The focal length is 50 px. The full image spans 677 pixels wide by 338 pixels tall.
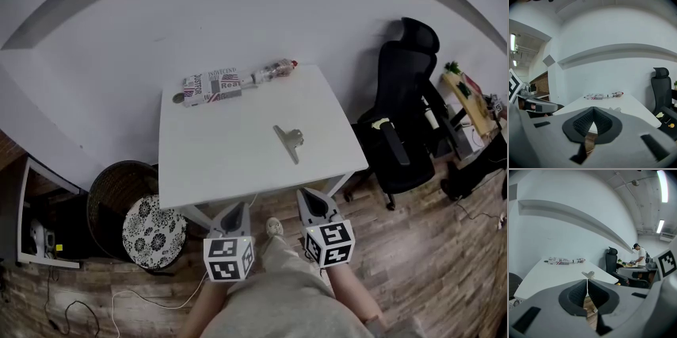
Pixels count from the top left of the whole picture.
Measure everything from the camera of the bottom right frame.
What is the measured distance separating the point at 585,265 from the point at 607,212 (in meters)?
1.083

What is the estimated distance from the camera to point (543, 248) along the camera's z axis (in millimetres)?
463

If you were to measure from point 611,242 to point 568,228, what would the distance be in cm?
106.9

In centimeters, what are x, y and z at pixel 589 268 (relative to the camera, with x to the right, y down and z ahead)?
(-4.6, 19.2, 61.8)

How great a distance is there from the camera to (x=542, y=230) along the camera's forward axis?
0.403 m

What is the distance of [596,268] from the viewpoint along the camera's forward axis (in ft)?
2.255

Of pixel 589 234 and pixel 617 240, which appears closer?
pixel 589 234

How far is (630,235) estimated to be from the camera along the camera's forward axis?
185.3 centimetres

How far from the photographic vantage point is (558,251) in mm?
598

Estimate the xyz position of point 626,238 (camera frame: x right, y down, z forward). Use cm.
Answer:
(119.0, -55.0, 156.4)

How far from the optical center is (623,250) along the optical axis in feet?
6.442

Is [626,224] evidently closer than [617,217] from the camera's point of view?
No

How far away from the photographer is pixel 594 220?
28.25 inches

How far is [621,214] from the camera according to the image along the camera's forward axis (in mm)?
1166

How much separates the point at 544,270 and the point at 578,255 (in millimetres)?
548

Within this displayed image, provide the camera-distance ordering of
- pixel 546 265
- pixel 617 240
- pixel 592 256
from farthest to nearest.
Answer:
pixel 617 240
pixel 592 256
pixel 546 265

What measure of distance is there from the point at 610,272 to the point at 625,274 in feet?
3.346
